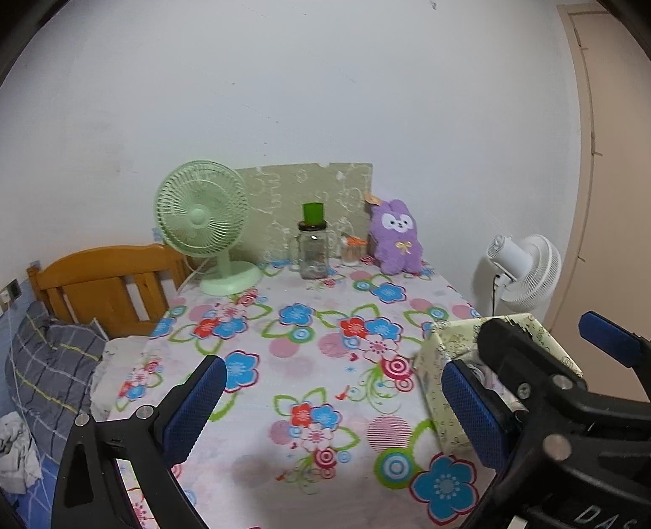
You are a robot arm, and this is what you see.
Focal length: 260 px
<question>I need to know which is nearer the camera, the green desk fan at (202, 224) or the small orange-lidded jar at (353, 250). Tell me briefly.</question>
<answer>The green desk fan, it seems.</answer>
<question>Depth reading at point (231, 177)? A rough figure will do. Tell me briefly.</question>
<answer>It's about 48 centimeters away.</answer>
<question>What distance separates the white fan at (526, 271) from the camera? A rough figure will do. Tell me briefly.</question>
<answer>That's 67 centimeters.</answer>
<question>Tell me how far it is between point (339, 98) and the white fan at (526, 271). A rough figure will do. Tell me briefly.</question>
<answer>They're about 78 centimeters apart.</answer>
<question>What depth does the camera see the green lid at (313, 213) at? A rough figure will do. Tell me briefly.</question>
<answer>The camera is 61 centimeters from the green lid at (313, 213).</answer>
<question>So which is further, point (445, 244) or the floral table at (312, 334)? Tell me briefly.</question>
<answer>It would be point (445, 244).</answer>
